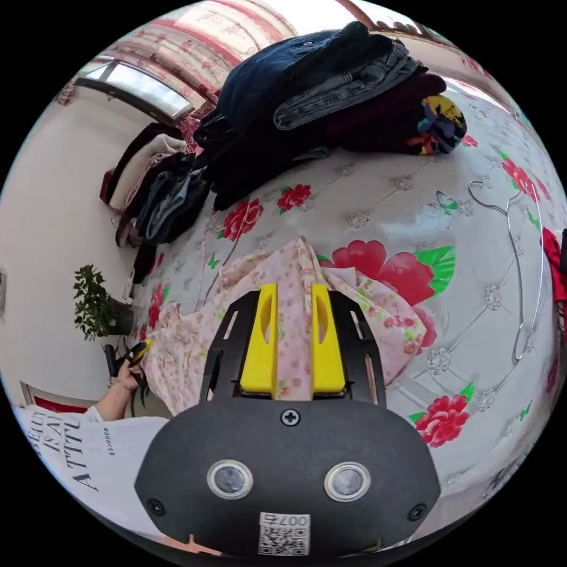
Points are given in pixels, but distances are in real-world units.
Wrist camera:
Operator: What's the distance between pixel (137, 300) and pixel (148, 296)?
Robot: 29.0 cm
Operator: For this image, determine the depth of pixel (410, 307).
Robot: 16.5 cm
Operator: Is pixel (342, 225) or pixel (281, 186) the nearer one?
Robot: pixel (342, 225)
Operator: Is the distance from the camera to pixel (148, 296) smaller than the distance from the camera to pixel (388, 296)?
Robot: nope
